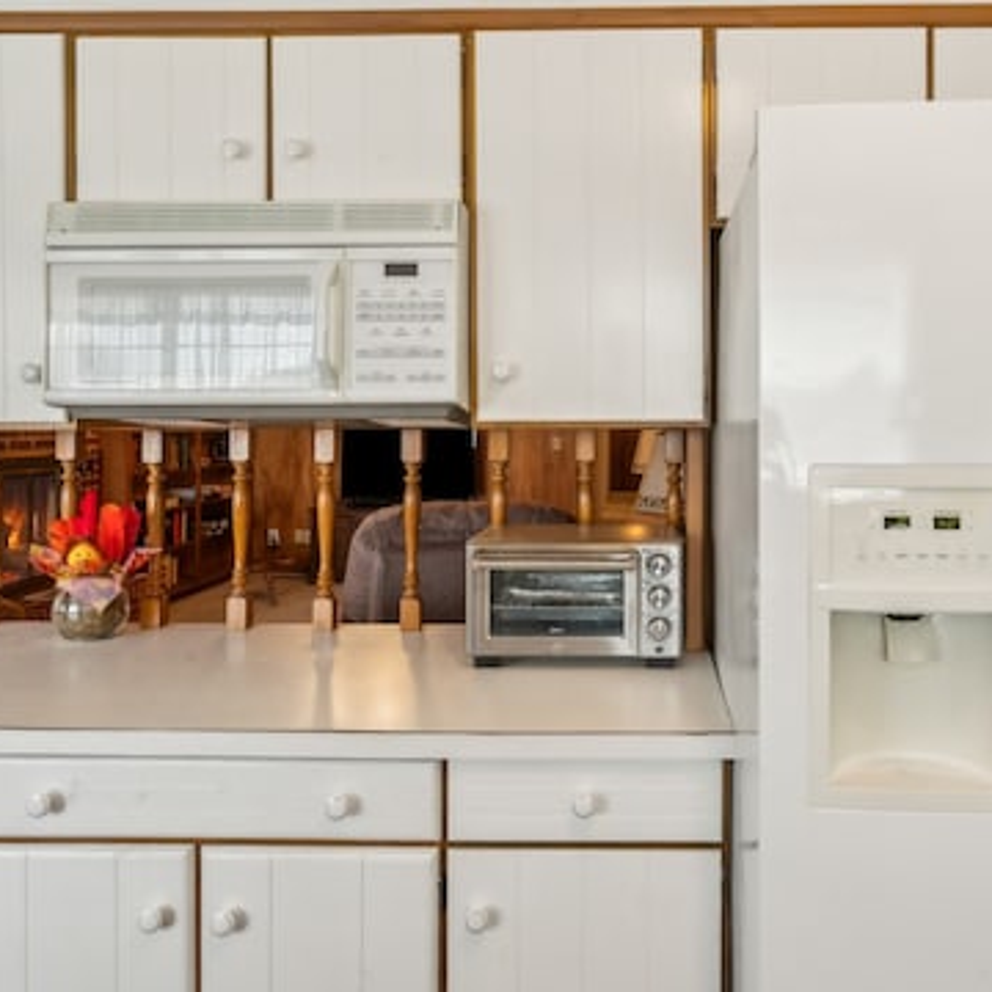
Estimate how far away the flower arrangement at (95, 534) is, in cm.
245.1
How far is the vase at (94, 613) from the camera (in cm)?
240.8
